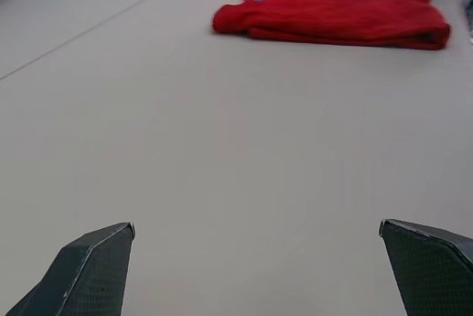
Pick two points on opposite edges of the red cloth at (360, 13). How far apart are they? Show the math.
True size ≈ 21.8 cm
Opposite edges: (225, 5), (443, 18)
Size in the image = √((443 − 225)² + (18 − 5)²) = 218 px
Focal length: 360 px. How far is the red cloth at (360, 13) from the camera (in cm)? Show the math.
Depth = focal length × true size / size in the image = 360 × 21.8 / 218 = 36.0 cm
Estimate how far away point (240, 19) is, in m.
0.385
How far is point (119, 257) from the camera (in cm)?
8.8
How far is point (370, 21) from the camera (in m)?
0.352
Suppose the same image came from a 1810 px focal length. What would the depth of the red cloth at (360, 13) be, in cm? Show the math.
Depth = focal length × true size / size in the image = 1810 × 21.8 / 218 = 181.0 cm
